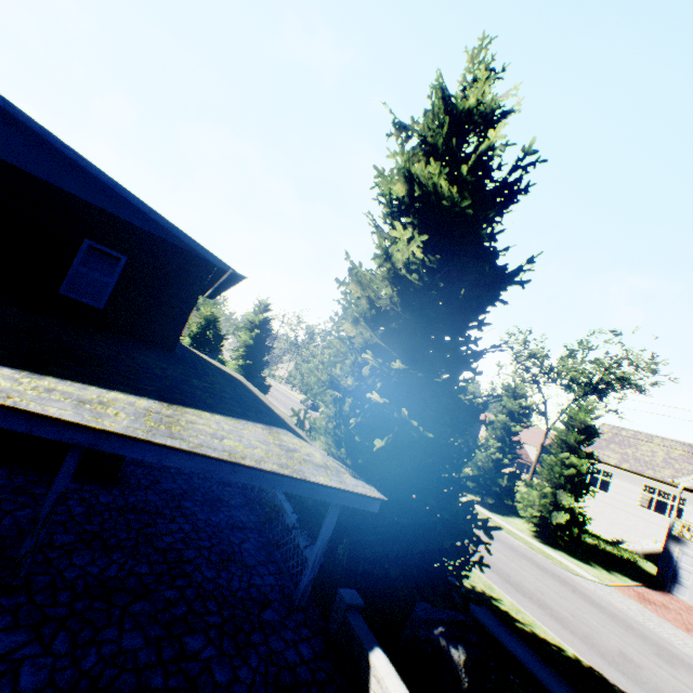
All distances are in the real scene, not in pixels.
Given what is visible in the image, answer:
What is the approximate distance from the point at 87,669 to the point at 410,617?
254 inches

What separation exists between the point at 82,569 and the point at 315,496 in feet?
14.7

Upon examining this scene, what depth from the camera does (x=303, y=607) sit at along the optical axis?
7754 mm

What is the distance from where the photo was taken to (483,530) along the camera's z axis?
883cm

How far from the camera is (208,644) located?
5.94 meters

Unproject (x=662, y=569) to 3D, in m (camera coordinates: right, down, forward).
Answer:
(20.61, 14.53, 22.62)

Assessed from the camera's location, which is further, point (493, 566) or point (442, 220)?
point (493, 566)

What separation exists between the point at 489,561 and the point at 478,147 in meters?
17.0

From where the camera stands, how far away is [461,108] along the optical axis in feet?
30.5

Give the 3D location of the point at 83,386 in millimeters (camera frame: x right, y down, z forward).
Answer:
(-4751, 715, 6270)

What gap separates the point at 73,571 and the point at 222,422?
3577mm

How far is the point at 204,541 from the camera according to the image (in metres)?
8.81

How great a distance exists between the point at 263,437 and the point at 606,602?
19898 mm

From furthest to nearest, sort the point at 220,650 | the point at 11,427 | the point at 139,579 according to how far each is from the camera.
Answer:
the point at 139,579 → the point at 220,650 → the point at 11,427

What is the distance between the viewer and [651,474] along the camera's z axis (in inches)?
1132

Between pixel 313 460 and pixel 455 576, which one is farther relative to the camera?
pixel 455 576

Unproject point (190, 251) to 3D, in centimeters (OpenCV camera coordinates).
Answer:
(-468, -284, 1038)

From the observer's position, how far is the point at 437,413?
8.90m

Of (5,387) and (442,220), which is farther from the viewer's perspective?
(442,220)

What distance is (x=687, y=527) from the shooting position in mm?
22969

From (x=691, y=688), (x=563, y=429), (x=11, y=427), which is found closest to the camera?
(x=11, y=427)

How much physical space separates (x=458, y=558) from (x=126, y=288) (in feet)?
38.8

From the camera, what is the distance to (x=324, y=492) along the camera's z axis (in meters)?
7.20
